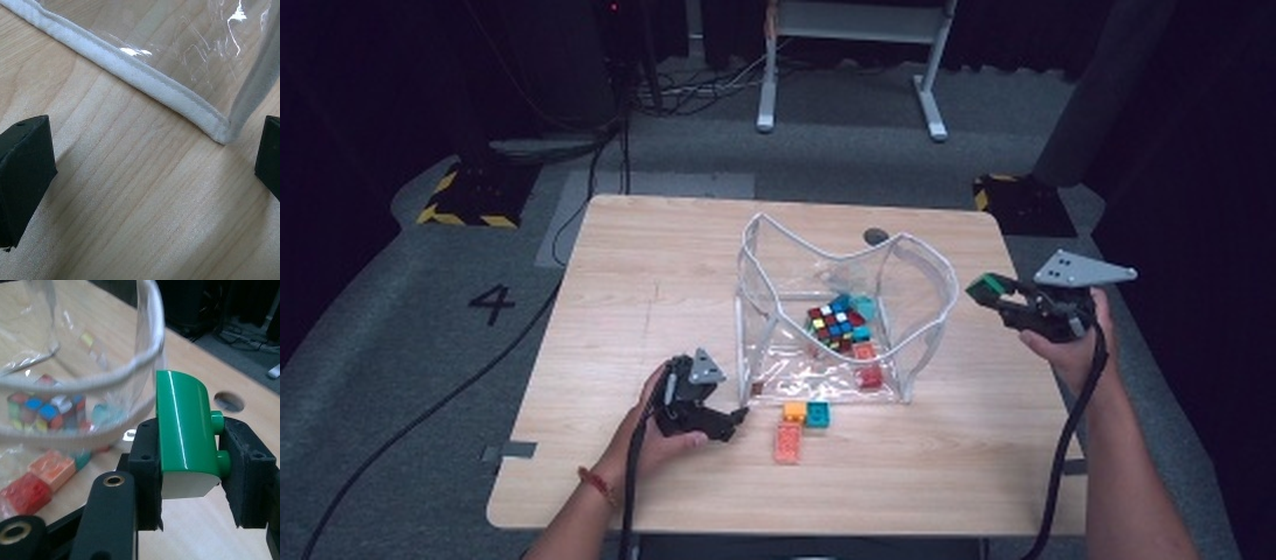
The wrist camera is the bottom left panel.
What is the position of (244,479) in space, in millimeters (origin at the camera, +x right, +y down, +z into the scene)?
(30, 17, 71)

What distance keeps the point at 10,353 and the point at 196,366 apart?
302mm

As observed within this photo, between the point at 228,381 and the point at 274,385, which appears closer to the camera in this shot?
the point at 228,381

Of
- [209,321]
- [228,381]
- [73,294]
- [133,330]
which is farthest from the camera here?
[209,321]

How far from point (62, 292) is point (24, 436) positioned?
1.867ft

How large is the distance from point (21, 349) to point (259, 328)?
2.09 m

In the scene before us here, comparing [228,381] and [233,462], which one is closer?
[233,462]

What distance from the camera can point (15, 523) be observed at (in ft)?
0.20

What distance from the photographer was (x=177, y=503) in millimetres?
268

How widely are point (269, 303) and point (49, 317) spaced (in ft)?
6.47

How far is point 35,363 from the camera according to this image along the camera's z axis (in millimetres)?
406

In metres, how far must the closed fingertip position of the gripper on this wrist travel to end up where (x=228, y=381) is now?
0.35

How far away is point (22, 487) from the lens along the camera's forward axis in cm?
25.1

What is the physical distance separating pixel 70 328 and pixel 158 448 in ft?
1.52

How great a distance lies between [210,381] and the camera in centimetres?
41.9

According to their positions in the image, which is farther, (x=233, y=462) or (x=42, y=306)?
(x=42, y=306)

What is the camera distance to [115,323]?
515 mm

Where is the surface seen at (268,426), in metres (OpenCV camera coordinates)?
(0.191, 0.010, 0.357)

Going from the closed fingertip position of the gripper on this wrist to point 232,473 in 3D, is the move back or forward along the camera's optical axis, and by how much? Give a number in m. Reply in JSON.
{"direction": "back", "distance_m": 0.029}

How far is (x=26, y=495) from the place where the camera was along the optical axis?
24.7cm

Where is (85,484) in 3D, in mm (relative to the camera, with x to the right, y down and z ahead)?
(-56, 69, 277)

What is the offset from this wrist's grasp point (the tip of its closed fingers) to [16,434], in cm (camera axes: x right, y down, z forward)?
(-7.6, -0.2, 0.7)

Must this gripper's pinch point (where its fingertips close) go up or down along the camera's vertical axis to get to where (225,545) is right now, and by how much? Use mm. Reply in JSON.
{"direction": "down", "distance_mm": 115}

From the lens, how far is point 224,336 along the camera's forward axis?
1861 millimetres

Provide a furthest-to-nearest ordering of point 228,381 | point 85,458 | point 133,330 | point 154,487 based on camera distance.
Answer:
point 133,330 → point 228,381 → point 85,458 → point 154,487

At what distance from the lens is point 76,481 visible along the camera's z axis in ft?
0.92

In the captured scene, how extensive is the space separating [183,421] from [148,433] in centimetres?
1.5
